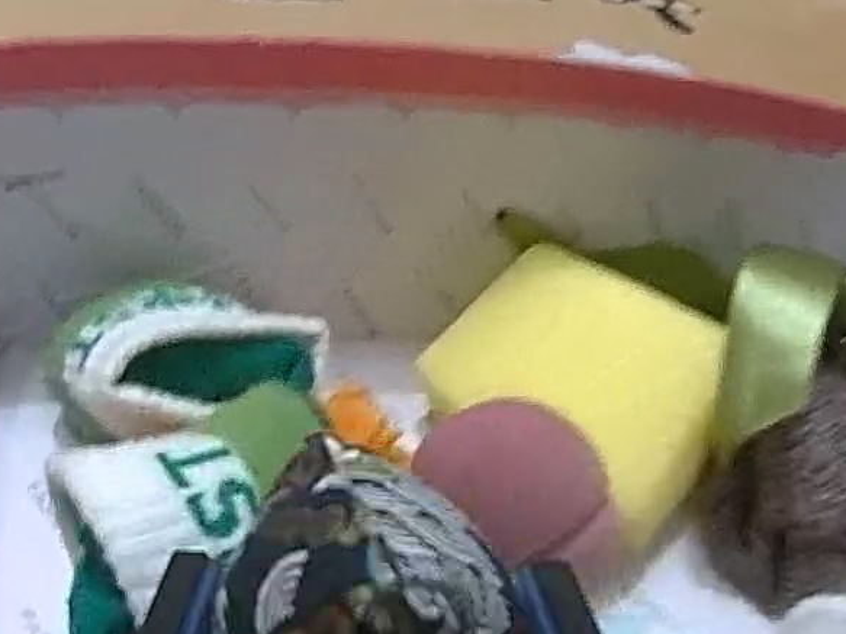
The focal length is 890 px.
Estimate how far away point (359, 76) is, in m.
0.195
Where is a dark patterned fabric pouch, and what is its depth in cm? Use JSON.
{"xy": [363, 617], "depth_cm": 9.4}
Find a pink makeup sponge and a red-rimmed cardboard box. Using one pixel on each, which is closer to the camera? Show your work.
Pink makeup sponge: at (517, 479), depth ≈ 16.0 cm
Red-rimmed cardboard box: at (441, 95), depth ≈ 20.1 cm
Comparison: 16.0 < 20.1
Closer: pink makeup sponge
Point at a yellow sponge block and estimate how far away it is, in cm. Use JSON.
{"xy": [579, 361], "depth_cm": 20.3}
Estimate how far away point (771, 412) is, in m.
0.176
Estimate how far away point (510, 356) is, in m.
0.209
